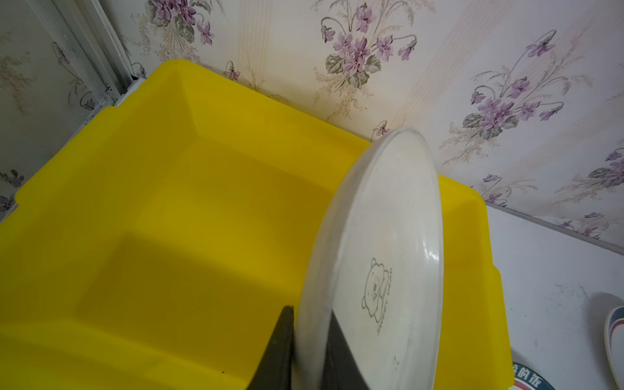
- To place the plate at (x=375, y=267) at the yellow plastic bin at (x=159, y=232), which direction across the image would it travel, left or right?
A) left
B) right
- A) left
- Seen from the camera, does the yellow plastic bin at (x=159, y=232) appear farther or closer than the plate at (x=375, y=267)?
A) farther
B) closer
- A) farther
